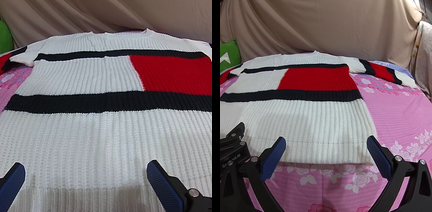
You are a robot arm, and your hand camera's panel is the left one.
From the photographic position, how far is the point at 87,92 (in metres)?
0.239

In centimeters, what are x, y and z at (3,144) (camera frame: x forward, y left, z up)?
(15.3, 13.0, -4.8)

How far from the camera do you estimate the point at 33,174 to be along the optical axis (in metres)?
0.130

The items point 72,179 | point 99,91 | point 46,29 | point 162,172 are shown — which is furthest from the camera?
point 46,29

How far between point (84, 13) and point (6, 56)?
1.059 feet

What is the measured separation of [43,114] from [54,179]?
10.1cm

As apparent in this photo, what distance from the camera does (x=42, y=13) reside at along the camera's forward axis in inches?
18.80

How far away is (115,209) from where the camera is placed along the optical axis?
108 mm

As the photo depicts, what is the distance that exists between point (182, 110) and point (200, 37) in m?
0.457

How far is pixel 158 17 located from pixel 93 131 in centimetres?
47.9

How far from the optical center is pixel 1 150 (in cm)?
14.7

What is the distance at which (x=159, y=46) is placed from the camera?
15.48 inches

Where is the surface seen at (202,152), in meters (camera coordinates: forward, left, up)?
(0.147, -0.119, -0.051)

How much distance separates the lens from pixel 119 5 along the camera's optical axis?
16.80 inches

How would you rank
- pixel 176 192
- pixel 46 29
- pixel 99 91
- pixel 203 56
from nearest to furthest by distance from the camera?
pixel 176 192
pixel 99 91
pixel 203 56
pixel 46 29

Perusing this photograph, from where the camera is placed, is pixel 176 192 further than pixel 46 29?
No

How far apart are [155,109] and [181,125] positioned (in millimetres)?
44

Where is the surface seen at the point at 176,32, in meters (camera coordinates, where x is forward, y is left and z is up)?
(0.468, -0.271, 0.277)

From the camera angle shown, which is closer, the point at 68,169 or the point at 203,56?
the point at 68,169

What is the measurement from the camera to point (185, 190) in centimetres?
7.0

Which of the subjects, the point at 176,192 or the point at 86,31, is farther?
the point at 86,31

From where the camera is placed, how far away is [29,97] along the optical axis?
0.232 meters

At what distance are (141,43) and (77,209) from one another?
434 mm
